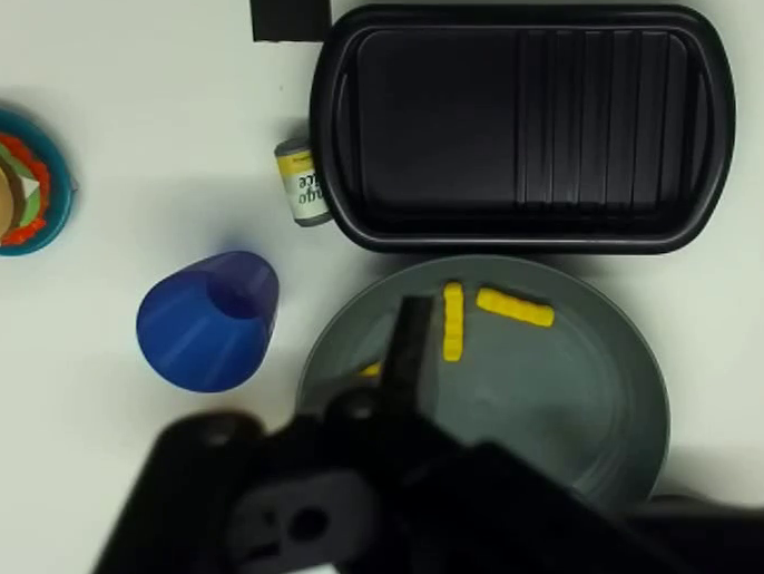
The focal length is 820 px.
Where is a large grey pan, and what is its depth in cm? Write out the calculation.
Position in the image: (554, 391)
Edge pixels: (345, 307), (669, 420)
Apparent span = sqrt((669 - 345)^2 + (420 - 307)^2) = 343 px
Actual span: about 22.9 cm
Depth = focal length * actual span / apparent span = 820 * 22.9 / 343 = 54.7 cm
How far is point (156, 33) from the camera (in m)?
0.519
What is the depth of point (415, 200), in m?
0.542
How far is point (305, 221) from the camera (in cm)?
52.7
